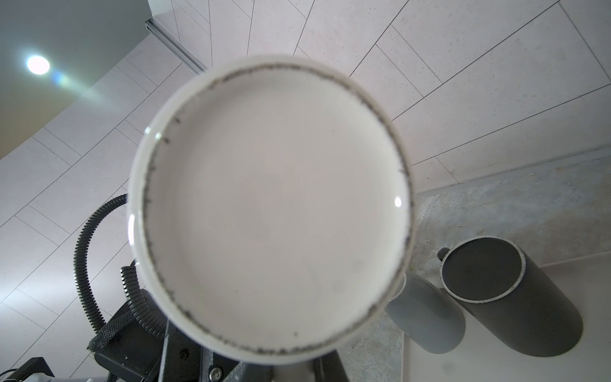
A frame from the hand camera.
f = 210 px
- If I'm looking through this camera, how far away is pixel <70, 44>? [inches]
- 22.3 inches
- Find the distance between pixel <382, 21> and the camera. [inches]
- 14.0 inches
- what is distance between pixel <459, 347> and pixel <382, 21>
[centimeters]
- 47.5 centimeters
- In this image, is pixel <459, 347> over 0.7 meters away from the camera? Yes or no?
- no
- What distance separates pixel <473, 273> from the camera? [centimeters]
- 23.3 centimeters
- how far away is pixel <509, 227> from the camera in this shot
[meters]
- 0.331 meters
